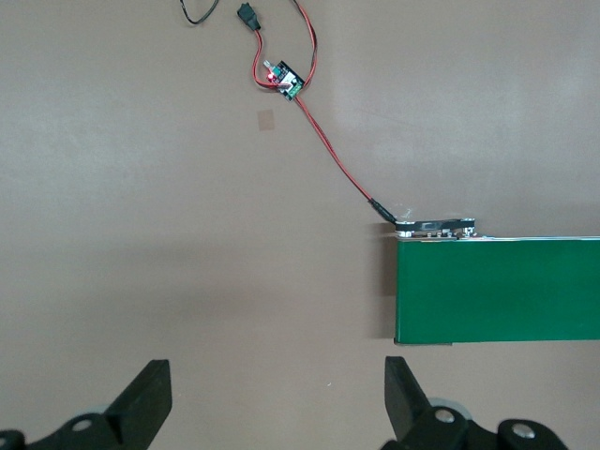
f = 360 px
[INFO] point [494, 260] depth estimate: 502 millimetres
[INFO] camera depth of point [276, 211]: 565 millimetres
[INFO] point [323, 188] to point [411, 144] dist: 148 millimetres
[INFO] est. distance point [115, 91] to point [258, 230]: 299 millimetres
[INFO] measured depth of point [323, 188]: 560 millimetres
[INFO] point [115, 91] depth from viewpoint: 542 millimetres
